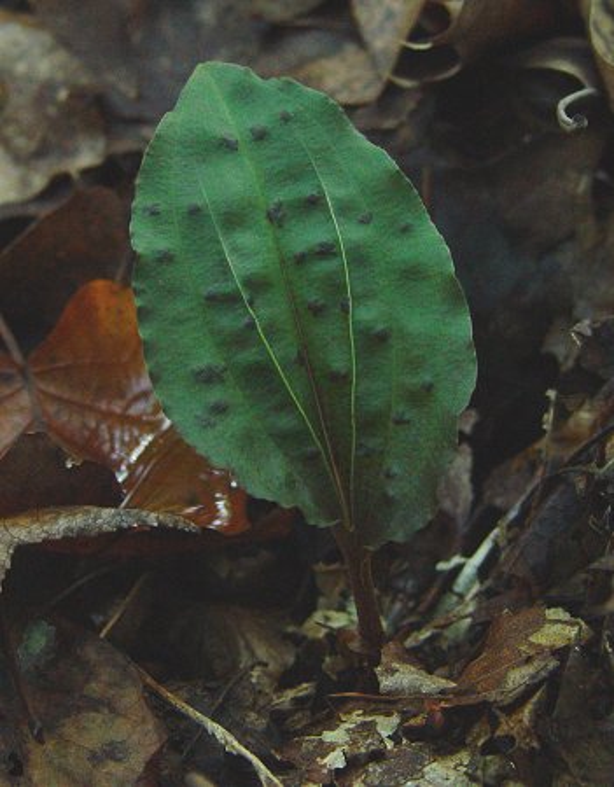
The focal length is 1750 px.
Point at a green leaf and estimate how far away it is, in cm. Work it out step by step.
Location: (300, 305)
Edge pixels: (198, 67), (397, 539)
Apparent size = √((397 − 198)² + (539 − 67)²) = 512 px
Physical size ≈ 7.3 cm
Depth = focal length × physical size ÷ apparent size = 1750 × 7.3 ÷ 512 = 25.0 cm
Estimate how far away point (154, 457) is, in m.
0.287
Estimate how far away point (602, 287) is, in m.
0.311
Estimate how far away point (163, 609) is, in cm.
28.4
